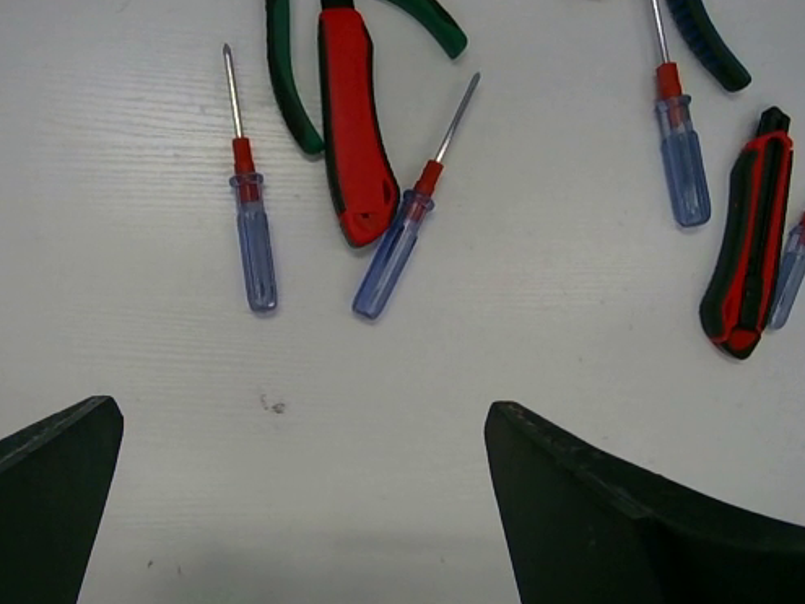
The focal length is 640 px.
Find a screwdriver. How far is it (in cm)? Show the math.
Position in the image: (399, 241)
Opposite edges: (363, 314), (479, 74)
Size in the image = √((479 - 363)² + (314 - 74)²) = 267 px
True size ≈ 16.5 cm
Distance from the camera = focal length × true size / size in the image = 640 × 16.5 / 267 = 39.6 cm
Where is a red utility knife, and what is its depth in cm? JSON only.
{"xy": [366, 192], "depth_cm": 36.8}
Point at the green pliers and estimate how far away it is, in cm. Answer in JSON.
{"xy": [423, 5], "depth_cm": 37.6}
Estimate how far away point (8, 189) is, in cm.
36.8
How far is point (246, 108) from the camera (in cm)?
37.9
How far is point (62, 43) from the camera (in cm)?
36.9
